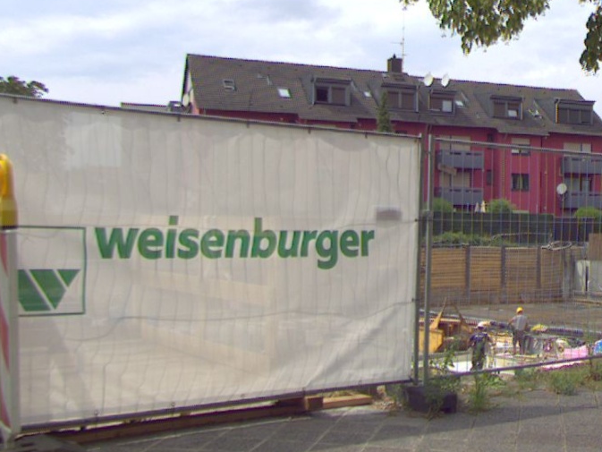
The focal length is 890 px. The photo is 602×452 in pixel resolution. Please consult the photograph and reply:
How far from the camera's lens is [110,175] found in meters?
5.48

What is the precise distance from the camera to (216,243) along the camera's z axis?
5.86 metres

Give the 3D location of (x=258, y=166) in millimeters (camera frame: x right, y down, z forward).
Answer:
(-263, -369, 5974)

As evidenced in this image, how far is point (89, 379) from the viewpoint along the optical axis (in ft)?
17.9

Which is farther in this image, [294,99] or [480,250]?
[294,99]

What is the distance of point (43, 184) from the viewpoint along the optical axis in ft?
17.5

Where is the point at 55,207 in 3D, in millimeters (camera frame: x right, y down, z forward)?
(-1356, -101, 5369)

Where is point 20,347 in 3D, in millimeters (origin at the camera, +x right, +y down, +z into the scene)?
(-1445, 621, 5026)

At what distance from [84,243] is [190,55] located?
6365cm

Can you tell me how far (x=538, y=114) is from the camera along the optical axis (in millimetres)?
70549

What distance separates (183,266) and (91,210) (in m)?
0.65

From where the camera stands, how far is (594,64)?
5605mm

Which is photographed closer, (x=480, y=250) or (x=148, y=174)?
(x=148, y=174)

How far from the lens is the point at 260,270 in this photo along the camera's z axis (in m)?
6.03

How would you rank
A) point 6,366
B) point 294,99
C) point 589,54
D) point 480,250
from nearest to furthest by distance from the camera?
1. point 6,366
2. point 589,54
3. point 480,250
4. point 294,99

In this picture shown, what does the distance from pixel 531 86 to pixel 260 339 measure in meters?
73.0

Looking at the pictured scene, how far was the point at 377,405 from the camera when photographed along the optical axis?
2227cm

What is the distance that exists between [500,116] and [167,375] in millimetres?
66070

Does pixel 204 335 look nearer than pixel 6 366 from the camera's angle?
No

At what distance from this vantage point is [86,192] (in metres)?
5.43

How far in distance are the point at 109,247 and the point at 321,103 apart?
60020 mm

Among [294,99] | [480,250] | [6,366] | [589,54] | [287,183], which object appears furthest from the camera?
[294,99]

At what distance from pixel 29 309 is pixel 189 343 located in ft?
3.14
